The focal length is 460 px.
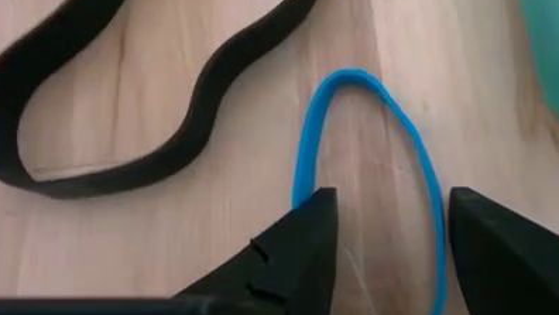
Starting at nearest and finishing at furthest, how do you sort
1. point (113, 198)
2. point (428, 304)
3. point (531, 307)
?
point (531, 307)
point (428, 304)
point (113, 198)

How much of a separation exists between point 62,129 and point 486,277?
0.354 ft

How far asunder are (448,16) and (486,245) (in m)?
0.066

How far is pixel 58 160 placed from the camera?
0.124 metres

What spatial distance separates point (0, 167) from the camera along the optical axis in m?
0.119

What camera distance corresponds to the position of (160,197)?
116 mm

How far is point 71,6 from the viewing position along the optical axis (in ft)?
0.424

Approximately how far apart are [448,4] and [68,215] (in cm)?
11.0

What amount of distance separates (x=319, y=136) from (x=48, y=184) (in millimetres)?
63

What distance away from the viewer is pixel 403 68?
11.4cm

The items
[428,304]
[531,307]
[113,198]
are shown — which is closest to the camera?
[531,307]

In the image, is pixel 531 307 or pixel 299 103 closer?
pixel 531 307

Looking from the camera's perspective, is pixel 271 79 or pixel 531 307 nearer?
pixel 531 307

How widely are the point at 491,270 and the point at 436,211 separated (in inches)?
1.02

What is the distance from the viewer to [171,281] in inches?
4.34

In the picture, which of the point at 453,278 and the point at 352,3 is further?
the point at 352,3

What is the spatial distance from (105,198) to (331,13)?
74 mm

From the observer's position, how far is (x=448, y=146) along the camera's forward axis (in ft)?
0.349

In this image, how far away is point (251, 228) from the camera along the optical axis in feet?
0.361

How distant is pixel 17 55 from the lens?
0.127 m

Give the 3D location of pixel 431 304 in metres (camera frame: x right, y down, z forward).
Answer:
(0.033, 0.032, 0.098)

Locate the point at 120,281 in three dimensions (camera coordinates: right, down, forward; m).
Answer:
(-0.036, 0.028, 0.112)

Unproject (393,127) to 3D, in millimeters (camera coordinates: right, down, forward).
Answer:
(28, -7, 110)
